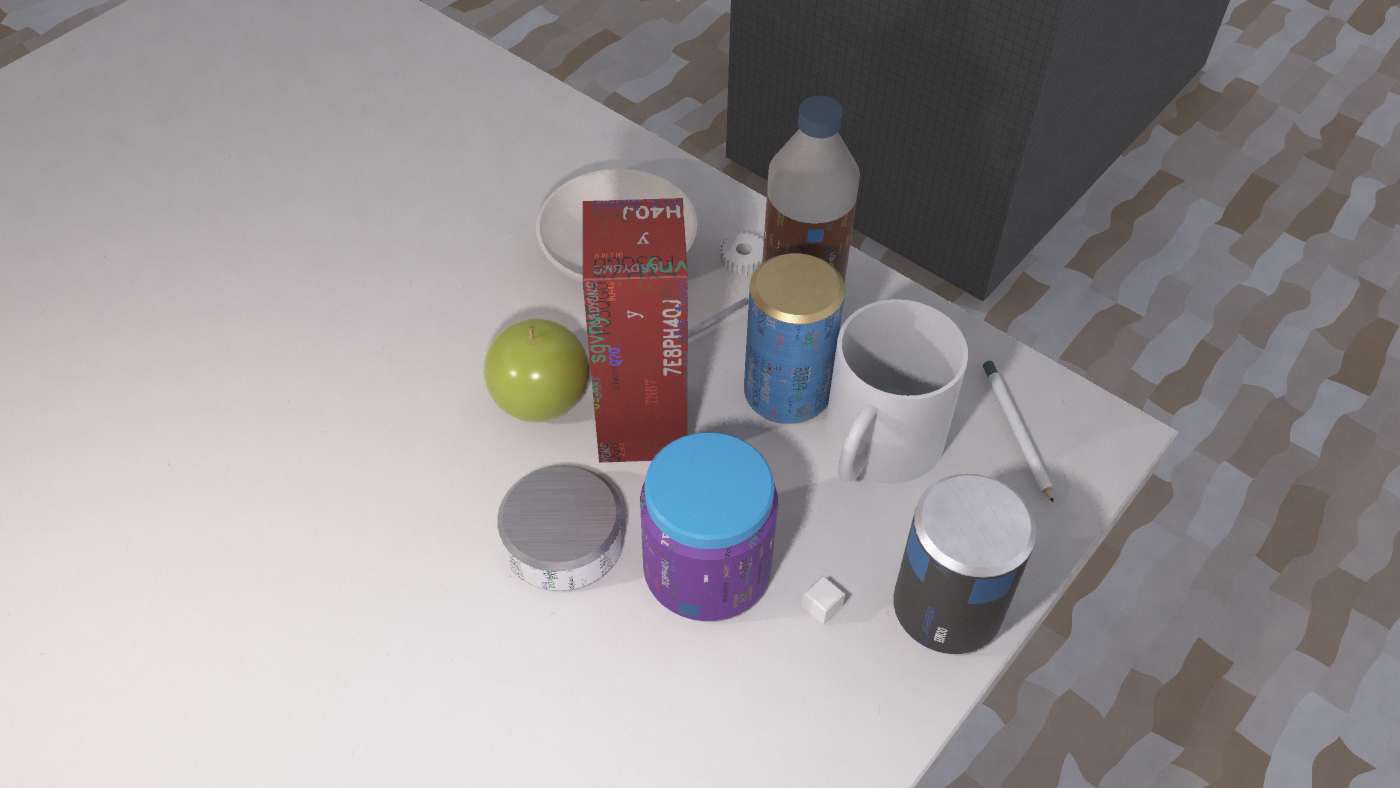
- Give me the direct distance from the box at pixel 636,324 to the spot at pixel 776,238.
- 18.6 cm
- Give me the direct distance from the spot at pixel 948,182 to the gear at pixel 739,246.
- 97.7 cm
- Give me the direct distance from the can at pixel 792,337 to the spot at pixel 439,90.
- 50.5 cm
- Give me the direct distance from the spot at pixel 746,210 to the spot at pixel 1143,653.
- 94.7 cm
